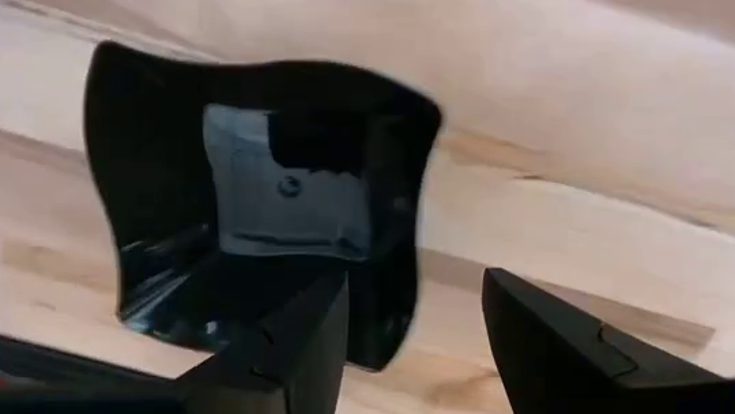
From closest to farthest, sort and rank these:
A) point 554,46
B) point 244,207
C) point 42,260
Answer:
point 554,46, point 244,207, point 42,260

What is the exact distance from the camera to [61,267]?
0.17m

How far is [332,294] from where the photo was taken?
88mm

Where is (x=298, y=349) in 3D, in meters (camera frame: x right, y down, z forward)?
(-0.010, 0.021, 0.066)

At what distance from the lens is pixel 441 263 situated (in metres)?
0.15

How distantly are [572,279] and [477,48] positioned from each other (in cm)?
8.3

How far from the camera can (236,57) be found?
0.13 metres

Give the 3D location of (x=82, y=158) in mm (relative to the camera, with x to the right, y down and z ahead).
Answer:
(-97, -16, 151)

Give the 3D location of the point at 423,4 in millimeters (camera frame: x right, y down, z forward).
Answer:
(15, -55, 118)

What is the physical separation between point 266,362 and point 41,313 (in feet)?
0.57

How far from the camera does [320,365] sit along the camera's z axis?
75 mm

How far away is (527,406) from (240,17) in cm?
12.1

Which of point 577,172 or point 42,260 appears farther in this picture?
point 42,260

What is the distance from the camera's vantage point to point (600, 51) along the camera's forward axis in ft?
0.39

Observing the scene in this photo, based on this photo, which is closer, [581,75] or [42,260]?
[581,75]

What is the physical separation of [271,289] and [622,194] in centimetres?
11.7

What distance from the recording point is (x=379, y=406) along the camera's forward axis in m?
0.18

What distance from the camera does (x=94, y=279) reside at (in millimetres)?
173

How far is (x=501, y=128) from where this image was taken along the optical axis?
130mm

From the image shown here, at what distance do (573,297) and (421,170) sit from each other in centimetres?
7.1

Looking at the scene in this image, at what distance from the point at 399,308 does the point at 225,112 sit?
0.284 ft

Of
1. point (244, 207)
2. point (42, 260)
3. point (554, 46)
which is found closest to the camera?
point (554, 46)

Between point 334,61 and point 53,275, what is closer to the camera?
point 334,61
